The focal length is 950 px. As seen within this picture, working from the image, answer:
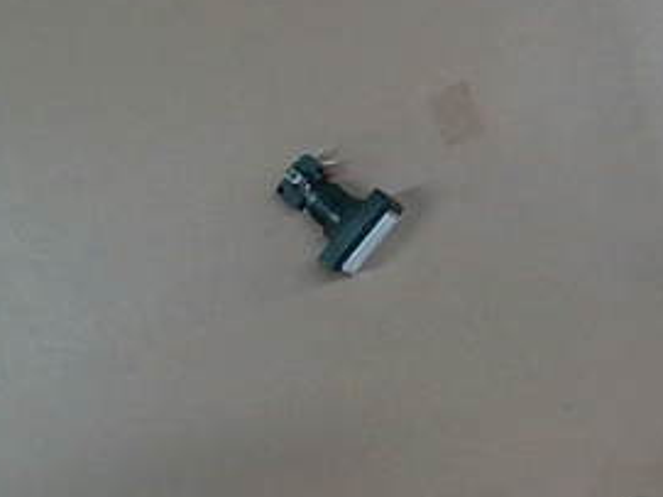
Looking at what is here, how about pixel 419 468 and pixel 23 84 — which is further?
pixel 23 84

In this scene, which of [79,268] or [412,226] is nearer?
[412,226]

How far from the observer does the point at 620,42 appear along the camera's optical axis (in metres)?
0.513

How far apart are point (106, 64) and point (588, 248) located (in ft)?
0.946

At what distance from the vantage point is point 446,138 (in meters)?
0.531

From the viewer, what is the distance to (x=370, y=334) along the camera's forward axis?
0.542m

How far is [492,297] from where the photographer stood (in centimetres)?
52.8

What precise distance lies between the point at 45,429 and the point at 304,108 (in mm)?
244

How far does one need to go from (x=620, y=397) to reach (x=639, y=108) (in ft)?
0.523

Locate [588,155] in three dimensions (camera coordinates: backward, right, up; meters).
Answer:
(-0.517, 0.141, 0.051)

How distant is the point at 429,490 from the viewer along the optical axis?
53.7 centimetres

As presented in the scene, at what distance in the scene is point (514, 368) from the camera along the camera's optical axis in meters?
0.527

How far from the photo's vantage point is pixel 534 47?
1.712 feet

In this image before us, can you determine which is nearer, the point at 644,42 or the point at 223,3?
the point at 644,42

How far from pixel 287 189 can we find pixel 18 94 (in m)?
0.167

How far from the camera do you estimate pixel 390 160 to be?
537 millimetres

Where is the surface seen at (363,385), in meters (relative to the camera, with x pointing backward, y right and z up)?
(-0.543, 0.019, -0.079)

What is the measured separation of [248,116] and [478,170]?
132mm

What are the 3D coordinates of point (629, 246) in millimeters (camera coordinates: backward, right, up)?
(-514, 165, 2)

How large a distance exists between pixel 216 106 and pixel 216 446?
194 millimetres

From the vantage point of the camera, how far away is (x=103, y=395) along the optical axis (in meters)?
0.571
